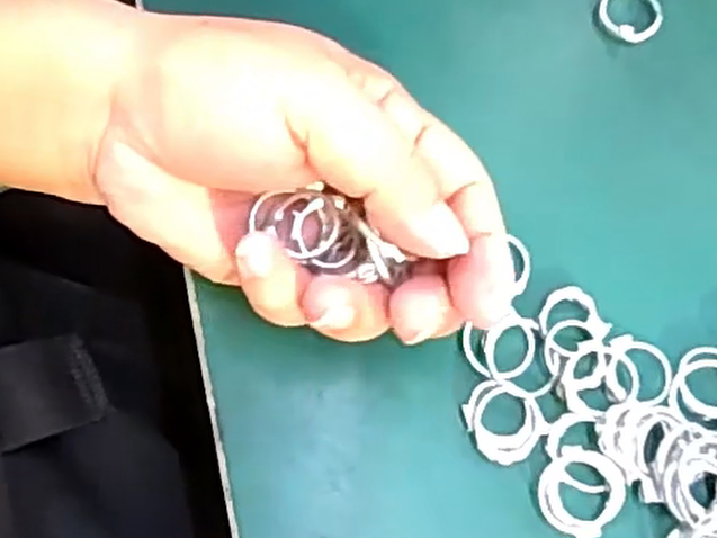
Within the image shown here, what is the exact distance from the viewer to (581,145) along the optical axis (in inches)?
11.52

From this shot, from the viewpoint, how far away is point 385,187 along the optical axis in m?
0.214

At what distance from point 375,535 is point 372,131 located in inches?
4.60

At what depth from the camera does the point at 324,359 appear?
26.2cm

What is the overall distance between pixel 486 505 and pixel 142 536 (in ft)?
0.406

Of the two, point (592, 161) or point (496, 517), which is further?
point (592, 161)

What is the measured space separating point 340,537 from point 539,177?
0.129m

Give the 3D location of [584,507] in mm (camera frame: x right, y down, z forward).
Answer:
(64, 68, 257)

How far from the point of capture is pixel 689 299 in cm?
27.9

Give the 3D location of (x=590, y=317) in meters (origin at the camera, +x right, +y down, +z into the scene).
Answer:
(0.070, 0.015, 0.272)

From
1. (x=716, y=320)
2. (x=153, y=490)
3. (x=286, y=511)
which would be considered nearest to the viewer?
(x=286, y=511)

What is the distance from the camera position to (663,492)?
25.6 cm

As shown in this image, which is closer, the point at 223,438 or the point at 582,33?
the point at 223,438

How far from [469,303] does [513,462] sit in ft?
0.203

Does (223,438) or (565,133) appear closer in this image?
(223,438)

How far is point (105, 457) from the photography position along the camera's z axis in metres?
0.300

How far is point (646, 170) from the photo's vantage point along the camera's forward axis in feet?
0.962

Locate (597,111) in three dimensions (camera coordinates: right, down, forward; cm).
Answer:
(7.8, -5.2, 29.8)

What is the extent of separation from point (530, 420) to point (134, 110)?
14.3 centimetres

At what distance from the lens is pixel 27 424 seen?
10.27 inches

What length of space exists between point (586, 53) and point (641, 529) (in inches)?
6.07

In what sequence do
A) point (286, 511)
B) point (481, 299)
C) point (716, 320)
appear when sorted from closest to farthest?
point (481, 299), point (286, 511), point (716, 320)

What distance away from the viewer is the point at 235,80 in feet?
0.667
